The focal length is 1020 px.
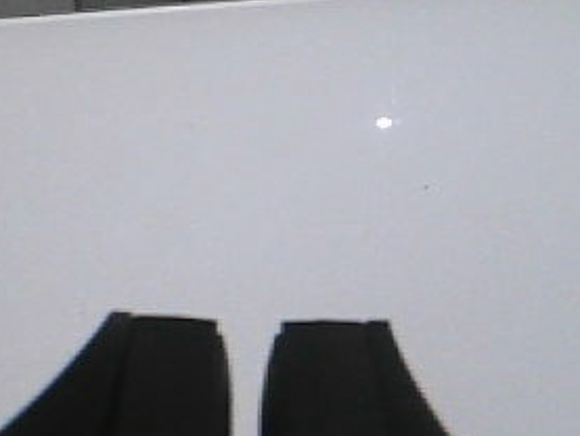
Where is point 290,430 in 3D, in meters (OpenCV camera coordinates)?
(0.000, 0.019, 0.095)

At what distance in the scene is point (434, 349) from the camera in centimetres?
55.5

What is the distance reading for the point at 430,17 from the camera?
0.800 m

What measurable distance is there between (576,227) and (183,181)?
0.247 metres

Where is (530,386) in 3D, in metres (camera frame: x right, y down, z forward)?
(0.122, 0.085, 0.535)

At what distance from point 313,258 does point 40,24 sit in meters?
0.355

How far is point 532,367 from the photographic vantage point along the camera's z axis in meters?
0.543

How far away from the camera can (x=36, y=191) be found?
26.24 inches

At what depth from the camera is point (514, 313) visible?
1.874 ft

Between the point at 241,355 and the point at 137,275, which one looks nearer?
the point at 241,355

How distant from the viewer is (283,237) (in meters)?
0.624

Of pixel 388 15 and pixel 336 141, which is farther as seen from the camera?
pixel 388 15

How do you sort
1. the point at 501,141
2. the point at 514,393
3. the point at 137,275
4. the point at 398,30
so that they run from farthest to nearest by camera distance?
1. the point at 398,30
2. the point at 501,141
3. the point at 137,275
4. the point at 514,393

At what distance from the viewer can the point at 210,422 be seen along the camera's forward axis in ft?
0.320

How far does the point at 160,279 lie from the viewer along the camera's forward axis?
0.602 m

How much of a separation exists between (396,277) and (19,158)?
0.274 metres

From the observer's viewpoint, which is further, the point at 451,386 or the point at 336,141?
the point at 336,141

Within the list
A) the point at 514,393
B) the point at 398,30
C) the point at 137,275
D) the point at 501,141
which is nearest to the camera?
the point at 514,393

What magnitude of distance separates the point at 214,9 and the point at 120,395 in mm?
752

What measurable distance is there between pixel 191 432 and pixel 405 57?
688 millimetres

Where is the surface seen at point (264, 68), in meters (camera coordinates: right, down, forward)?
(-0.019, -0.112, 0.761)

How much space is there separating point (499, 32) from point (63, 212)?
1.174 feet

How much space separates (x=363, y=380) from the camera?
0.105 m
